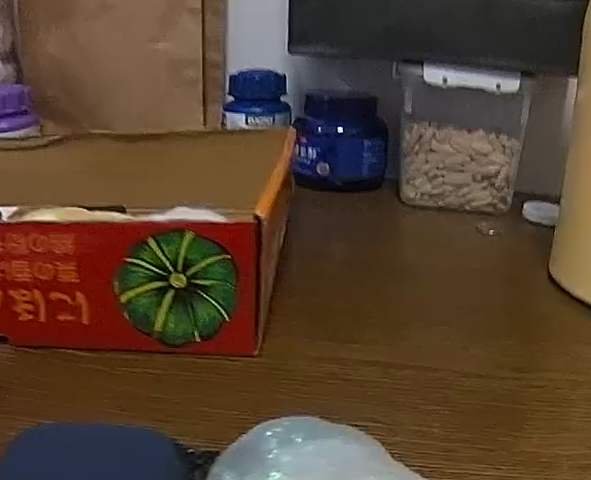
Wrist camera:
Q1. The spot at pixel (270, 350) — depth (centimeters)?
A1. 32.9 centimeters.

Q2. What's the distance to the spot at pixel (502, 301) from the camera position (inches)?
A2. 15.4 inches.

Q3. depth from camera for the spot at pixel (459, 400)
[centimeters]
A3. 28.9 centimeters.

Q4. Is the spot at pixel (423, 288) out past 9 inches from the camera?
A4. Yep.

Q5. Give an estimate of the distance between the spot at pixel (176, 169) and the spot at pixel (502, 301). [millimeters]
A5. 268 millimeters.

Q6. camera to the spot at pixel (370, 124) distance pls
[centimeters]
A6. 59.1 centimeters.

